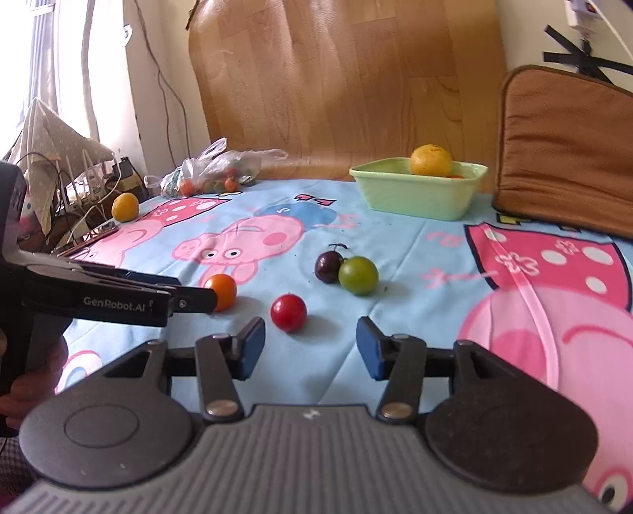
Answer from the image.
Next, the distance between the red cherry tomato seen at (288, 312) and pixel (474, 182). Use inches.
10.1 inches
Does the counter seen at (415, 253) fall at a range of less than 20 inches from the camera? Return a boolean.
true
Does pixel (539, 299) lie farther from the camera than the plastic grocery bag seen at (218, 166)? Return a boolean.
false
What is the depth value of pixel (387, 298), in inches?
8.4 inches
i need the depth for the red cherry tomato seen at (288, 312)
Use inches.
7.6 inches
